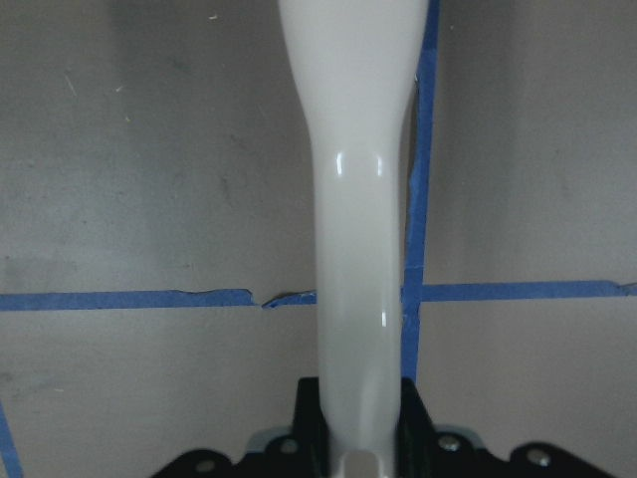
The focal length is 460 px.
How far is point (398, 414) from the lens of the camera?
0.134m

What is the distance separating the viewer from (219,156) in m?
0.215

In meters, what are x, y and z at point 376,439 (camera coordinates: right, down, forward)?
(0.016, 0.057, 0.132)

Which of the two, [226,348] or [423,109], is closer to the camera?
[423,109]

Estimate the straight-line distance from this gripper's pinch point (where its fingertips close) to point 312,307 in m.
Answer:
0.089

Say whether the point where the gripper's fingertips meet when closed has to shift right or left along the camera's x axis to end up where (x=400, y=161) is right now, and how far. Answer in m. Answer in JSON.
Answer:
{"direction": "right", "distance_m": 0.026}

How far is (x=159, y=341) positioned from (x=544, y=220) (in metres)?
0.210

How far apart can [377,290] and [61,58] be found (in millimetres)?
173

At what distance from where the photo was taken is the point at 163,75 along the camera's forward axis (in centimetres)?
20.2

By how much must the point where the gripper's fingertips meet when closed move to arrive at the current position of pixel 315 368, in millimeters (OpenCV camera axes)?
(-15, 14, 98)

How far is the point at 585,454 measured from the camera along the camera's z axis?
0.284 m

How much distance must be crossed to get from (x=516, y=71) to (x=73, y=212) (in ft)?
0.709

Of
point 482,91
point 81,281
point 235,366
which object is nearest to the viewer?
point 482,91

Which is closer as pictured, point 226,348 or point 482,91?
point 482,91

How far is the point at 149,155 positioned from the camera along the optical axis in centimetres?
21.5

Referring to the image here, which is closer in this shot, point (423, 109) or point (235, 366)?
point (423, 109)

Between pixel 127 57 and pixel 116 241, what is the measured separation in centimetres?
8.7

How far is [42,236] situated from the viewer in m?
0.228

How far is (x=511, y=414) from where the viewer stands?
27.2 centimetres

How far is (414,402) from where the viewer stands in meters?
0.138

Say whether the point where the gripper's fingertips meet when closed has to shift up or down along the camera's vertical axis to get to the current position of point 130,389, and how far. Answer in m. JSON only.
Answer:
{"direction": "down", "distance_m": 0.027}

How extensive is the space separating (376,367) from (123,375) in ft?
0.603

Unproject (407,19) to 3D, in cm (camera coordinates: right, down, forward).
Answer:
(2.3, -5.9, 12.2)

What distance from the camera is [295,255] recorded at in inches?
9.19

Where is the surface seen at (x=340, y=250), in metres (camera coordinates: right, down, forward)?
(0.006, 0.003, 0.128)

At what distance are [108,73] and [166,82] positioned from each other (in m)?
0.025

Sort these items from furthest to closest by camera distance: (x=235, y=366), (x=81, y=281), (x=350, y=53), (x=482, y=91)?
1. (x=235, y=366)
2. (x=81, y=281)
3. (x=482, y=91)
4. (x=350, y=53)
